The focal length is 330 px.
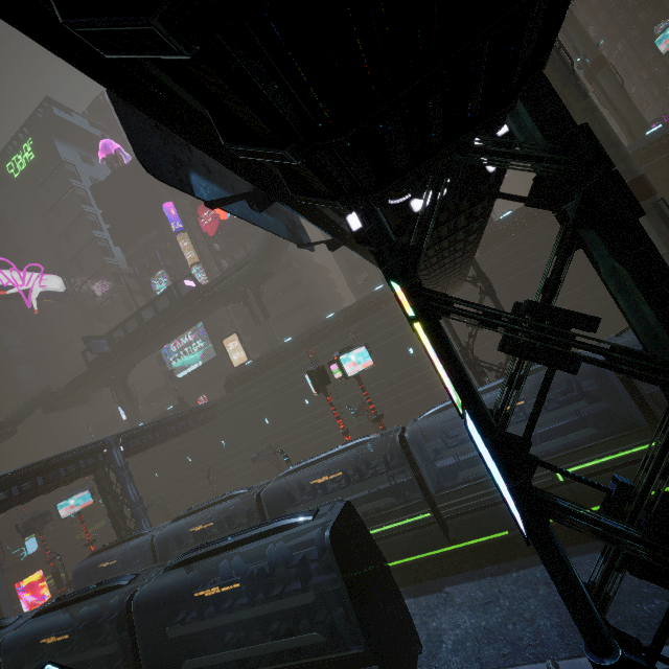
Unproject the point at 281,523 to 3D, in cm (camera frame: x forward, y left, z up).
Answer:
(993, 157, -560)

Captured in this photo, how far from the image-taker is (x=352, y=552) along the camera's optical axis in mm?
9266

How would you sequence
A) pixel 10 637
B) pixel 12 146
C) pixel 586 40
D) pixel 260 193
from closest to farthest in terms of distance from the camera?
pixel 260 193 → pixel 10 637 → pixel 586 40 → pixel 12 146

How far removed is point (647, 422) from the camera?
1136 centimetres

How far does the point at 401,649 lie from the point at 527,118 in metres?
12.4

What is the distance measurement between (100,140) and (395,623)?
333ft

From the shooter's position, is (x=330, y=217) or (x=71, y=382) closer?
(x=330, y=217)

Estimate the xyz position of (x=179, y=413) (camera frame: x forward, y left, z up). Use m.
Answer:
(34.66, 16.08, -8.18)

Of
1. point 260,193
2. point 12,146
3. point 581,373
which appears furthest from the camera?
point 12,146

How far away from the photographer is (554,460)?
488 inches

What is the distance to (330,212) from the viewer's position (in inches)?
335

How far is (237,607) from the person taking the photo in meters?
10.7

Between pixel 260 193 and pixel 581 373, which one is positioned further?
pixel 581 373

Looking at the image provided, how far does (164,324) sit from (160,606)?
35.6m

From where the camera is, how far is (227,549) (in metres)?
10.5

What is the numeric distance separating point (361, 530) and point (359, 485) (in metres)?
5.14

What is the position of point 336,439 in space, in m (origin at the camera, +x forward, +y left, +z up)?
(34.28, -0.16, -10.77)

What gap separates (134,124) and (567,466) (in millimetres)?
16167

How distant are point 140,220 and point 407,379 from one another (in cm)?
5124

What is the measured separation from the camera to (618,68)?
171ft

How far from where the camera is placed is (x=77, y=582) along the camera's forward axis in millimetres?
22344

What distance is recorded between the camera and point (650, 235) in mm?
15289

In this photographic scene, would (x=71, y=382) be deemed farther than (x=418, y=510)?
Yes
